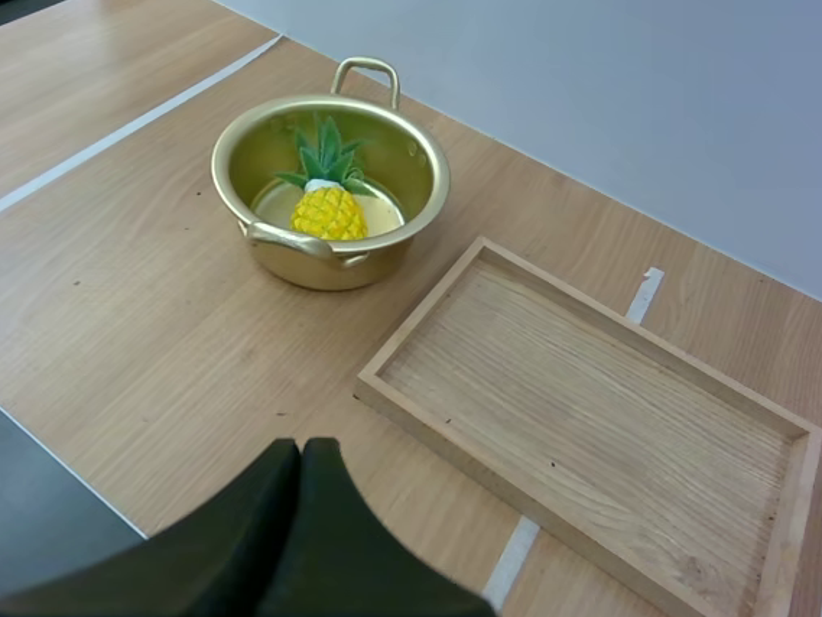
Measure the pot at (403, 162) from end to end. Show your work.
True size ≈ 15.8 cm
Edges: (288, 98), (388, 274)
Size in pixels = sqrt((388 - 288)^2 + (274 - 98)^2) = 202 px
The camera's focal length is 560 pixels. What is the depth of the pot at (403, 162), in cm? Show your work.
Depth = focal length * true size / size in pixels = 560 * 15.8 / 202 = 43.8 cm
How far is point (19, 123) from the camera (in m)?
0.488
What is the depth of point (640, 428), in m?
0.363
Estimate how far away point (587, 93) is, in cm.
46.1
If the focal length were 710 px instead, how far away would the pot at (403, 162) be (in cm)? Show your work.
Depth = focal length * true size / size in pixels = 710 * 15.8 / 202 = 55.5 cm
